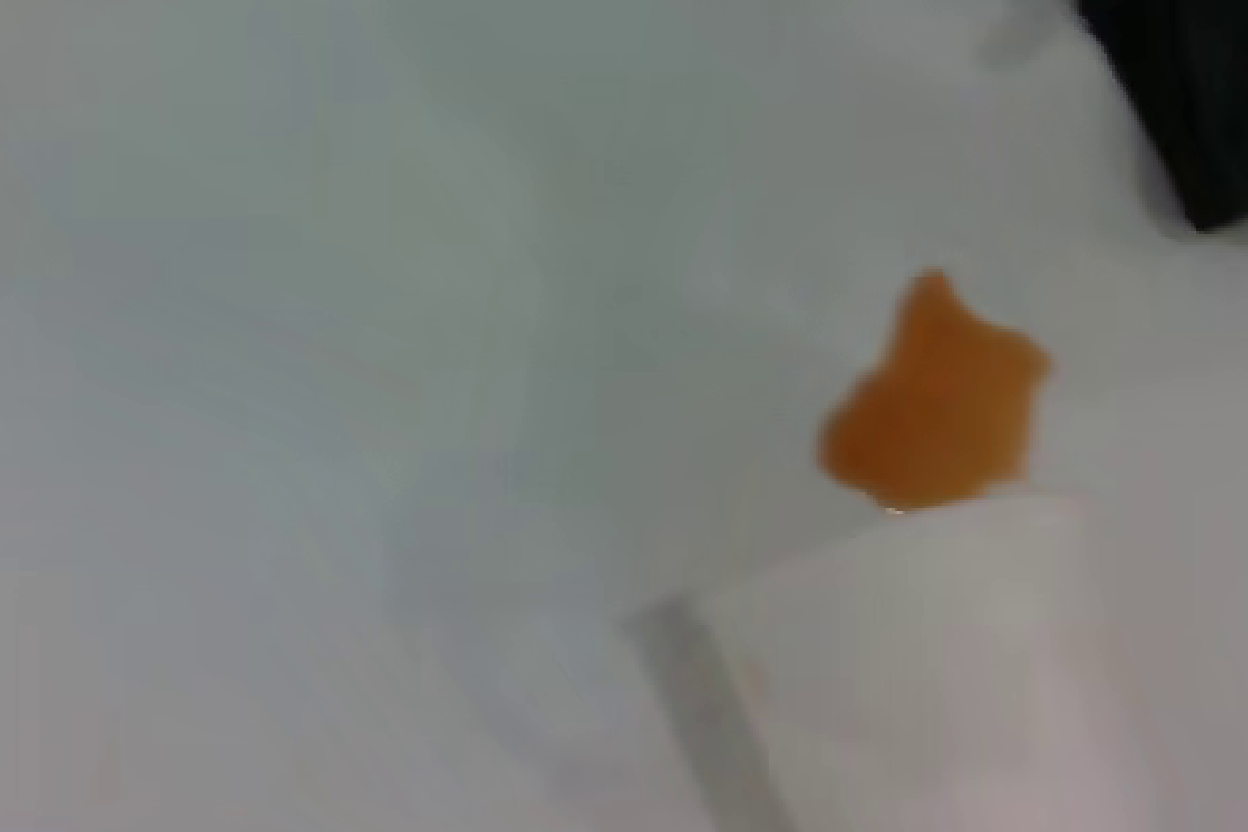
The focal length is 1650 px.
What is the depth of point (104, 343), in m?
0.382
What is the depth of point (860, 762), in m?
0.334
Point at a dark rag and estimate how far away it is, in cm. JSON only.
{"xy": [1216, 69], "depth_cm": 40.5}
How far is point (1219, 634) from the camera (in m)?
0.349
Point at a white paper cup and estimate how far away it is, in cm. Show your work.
Location: (912, 708)
Opposite edges: (707, 804), (1118, 670)
Size in pixels = sqrt((1118 - 707)^2 + (804 - 670)^2) = 432 px
True size ≈ 9.1 cm
Depth = focal length * true size / size in pixels = 1650 * 9.1 / 432 = 34.8 cm
